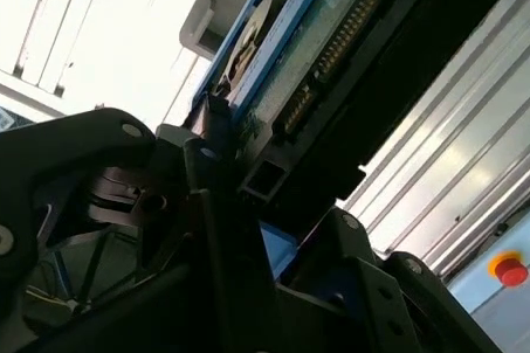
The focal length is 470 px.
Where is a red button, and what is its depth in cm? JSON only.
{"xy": [510, 270], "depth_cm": 47.7}
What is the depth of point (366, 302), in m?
0.09
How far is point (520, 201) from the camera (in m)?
0.50
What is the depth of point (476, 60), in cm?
42.5
